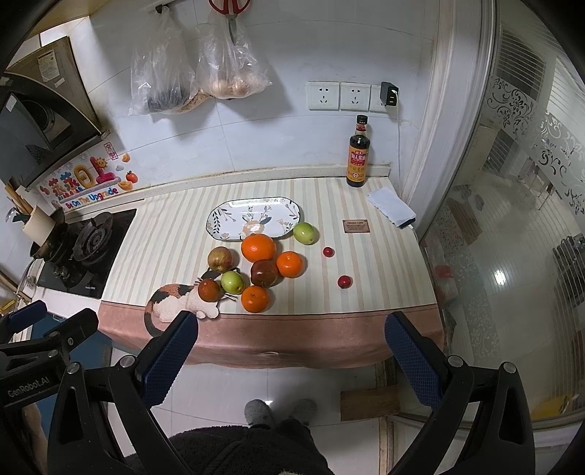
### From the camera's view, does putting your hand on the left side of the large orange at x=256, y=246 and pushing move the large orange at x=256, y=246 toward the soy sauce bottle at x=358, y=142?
yes

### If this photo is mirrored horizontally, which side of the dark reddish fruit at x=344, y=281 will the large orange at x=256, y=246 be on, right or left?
right

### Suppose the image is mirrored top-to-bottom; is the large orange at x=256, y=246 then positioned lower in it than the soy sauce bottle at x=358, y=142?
no

